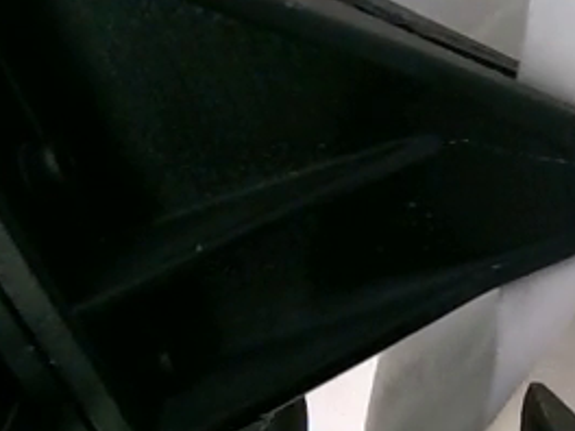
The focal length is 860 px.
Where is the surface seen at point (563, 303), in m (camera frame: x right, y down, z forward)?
(0.051, 0.016, 0.154)

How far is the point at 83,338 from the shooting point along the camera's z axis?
104 millimetres

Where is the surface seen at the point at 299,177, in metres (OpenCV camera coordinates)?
(0.002, -0.005, 0.109)

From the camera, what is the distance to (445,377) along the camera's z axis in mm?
157

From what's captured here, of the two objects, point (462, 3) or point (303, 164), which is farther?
point (462, 3)

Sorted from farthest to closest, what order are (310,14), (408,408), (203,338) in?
1. (408,408)
2. (203,338)
3. (310,14)

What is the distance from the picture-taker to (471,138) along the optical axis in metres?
0.110

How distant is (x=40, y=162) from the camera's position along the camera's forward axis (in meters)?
0.104

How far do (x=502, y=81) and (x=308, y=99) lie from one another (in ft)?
0.084

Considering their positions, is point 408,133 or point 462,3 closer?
point 408,133

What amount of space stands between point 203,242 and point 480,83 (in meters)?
0.040

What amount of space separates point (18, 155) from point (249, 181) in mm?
26

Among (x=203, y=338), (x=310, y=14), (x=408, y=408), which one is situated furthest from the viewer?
(x=408, y=408)

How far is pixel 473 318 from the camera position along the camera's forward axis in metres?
0.148

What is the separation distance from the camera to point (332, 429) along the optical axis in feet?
0.746

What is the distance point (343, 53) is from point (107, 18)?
26 millimetres

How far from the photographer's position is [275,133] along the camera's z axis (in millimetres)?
107

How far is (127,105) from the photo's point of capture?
0.104 metres

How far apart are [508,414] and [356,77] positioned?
0.103 m

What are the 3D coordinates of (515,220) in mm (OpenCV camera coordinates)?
(32, 1, 117)

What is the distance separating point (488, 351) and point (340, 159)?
0.060 meters

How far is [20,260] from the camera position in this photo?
9.8cm
